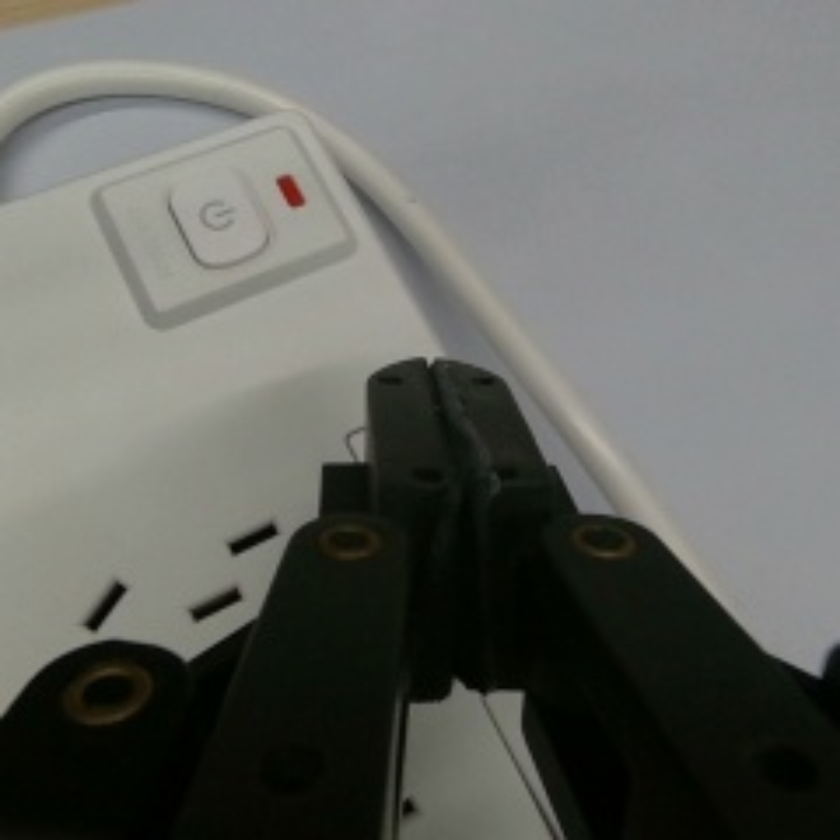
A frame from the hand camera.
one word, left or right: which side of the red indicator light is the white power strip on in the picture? Left.
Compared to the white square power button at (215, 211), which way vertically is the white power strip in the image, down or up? Down.
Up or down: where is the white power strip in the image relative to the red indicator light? Down.
